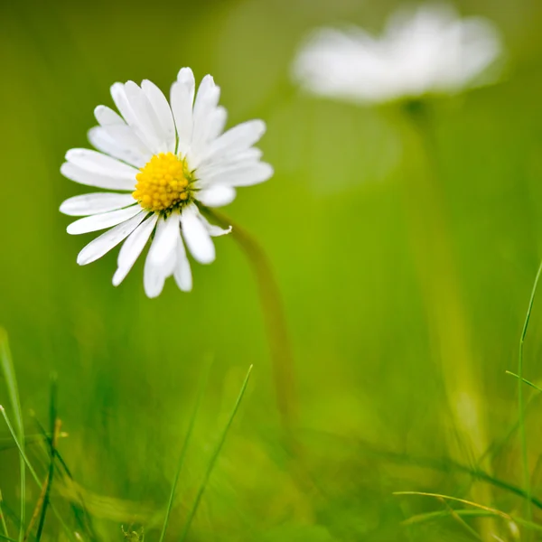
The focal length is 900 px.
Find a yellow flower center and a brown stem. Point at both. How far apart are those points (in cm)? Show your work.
Yellow flower center: at (163, 182), depth ≈ 9.0 cm
Brown stem: at (270, 323), depth ≈ 10.3 cm
Gap in the image plane ≈ 1.8 cm
Depth gap = 10.3 - 9.0 = 1.3 cm
Straight-line distance = √(gap in the image plane² + depth gap²) = √(1.8² + 1.3²) = 2.2 cm
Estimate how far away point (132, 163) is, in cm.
9.5
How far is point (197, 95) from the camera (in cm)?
8.5
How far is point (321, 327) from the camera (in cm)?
15.3
